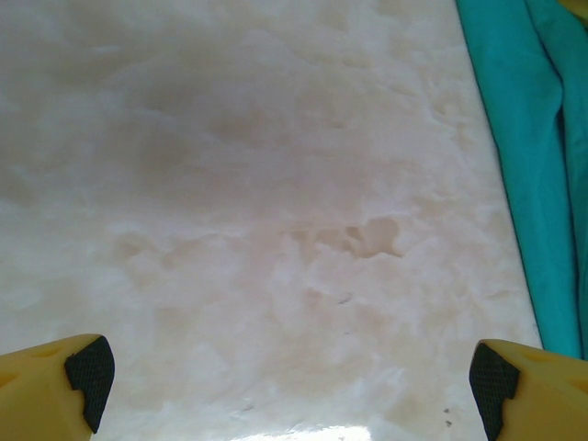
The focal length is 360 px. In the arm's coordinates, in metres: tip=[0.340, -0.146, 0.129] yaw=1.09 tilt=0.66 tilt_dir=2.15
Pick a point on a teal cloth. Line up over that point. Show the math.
Teal cloth: pixel (527, 46)
Spot straight below the gripper: (216, 305)
Offset right in the picture: about 0.236 m
Offset up in the picture: about 0.196 m
Picture right, in the arm's axes = (cos(yaw), sin(yaw)) = (cos(1.09), sin(1.09)) = (0.462, 0.887)
Picture up, in the arm's axes = (-sin(yaw), cos(yaw)) = (-0.887, 0.462)
Move = offset right * picture right + offset up * picture up = 0.236 * (0.462, 0.887) + 0.196 * (-0.887, 0.462) = (-0.065, 0.300) m
Target = tip + move = (0.340, -0.146) + (-0.065, 0.300) = (0.275, 0.154) m
Distance to move = sqrt((-0.065)^2 + 0.300^2) = 0.307 m
Lined up before moving (within 0.02 m)? 0.307 >= 0.02, so no
